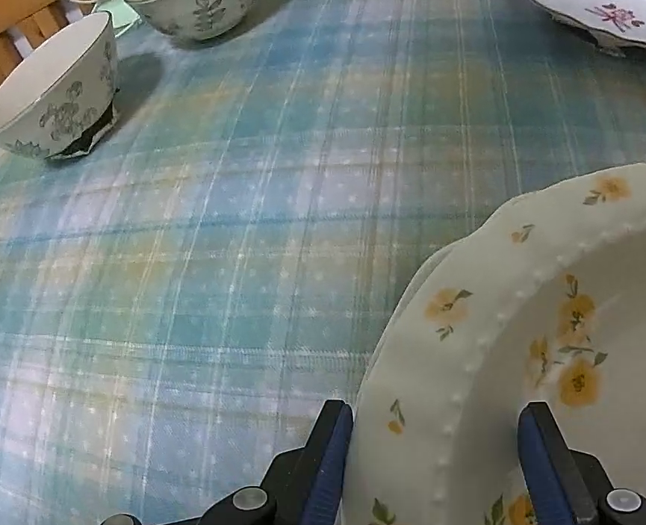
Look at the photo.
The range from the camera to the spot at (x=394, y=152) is 235 mm.
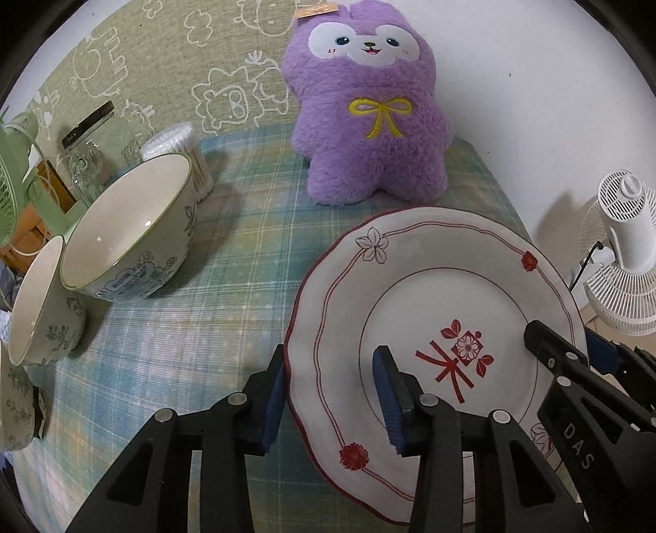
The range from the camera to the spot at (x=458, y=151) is 242 mm.
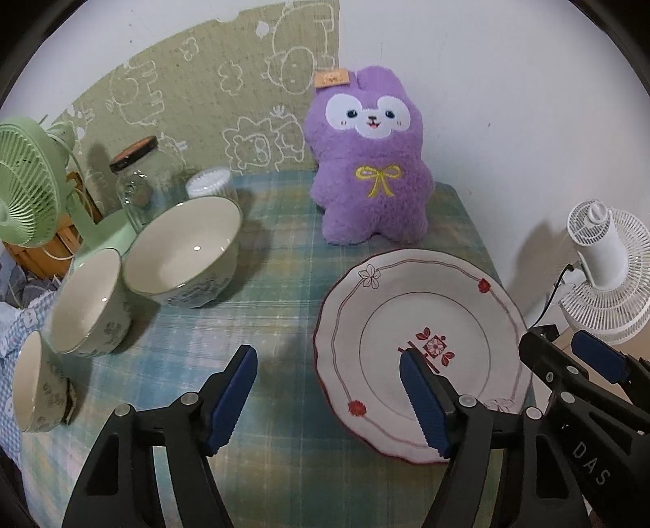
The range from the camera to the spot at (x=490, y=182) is 347 mm.
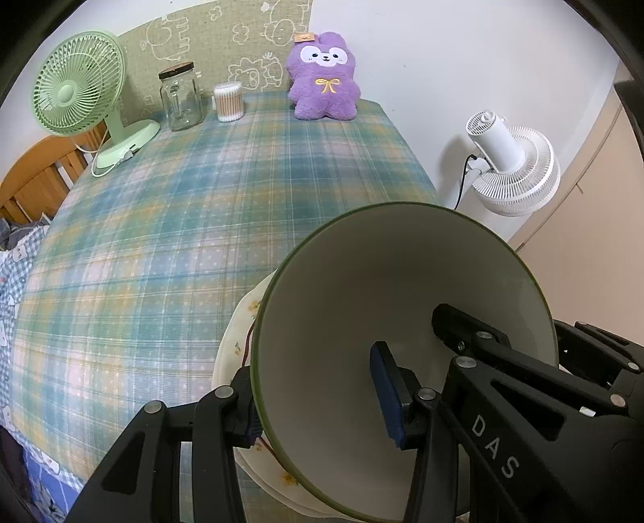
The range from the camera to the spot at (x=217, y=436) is 53 mm.
